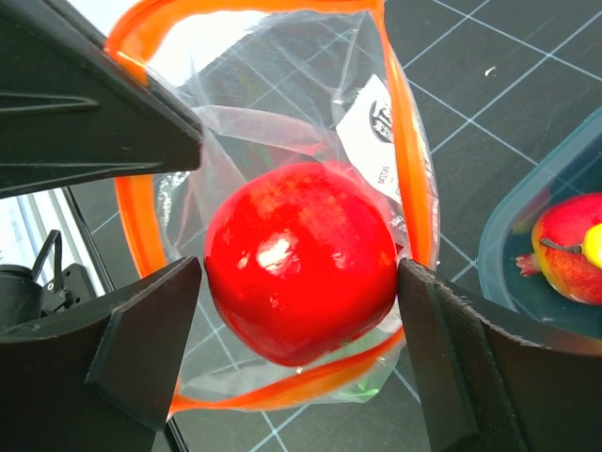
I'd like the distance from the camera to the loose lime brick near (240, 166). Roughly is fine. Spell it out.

Not in view.

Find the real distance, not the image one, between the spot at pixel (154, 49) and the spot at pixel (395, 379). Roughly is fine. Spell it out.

Two hundred seventy-seven millimetres.

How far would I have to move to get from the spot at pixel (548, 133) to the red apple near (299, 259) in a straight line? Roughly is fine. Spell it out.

Three hundred thirty-one millimetres.

